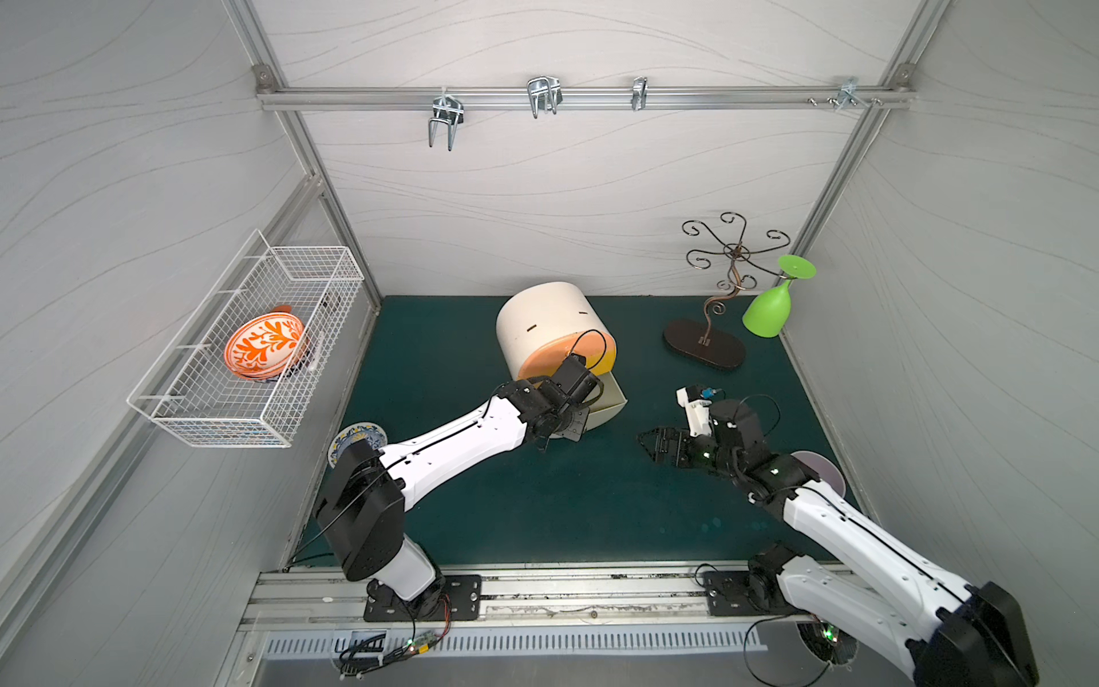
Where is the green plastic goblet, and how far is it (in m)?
(767, 316), 0.888 m
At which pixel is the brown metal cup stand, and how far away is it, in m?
(706, 344), 1.114 m
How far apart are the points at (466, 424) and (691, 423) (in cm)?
40.9
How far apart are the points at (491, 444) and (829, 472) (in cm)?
72.8
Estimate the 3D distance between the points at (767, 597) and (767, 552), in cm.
6.6
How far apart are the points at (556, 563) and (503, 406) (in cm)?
42.2
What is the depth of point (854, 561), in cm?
49.6
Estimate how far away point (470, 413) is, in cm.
54.1
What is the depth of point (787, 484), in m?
0.58
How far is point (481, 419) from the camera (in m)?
0.53
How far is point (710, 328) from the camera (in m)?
1.08
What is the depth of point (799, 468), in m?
0.59
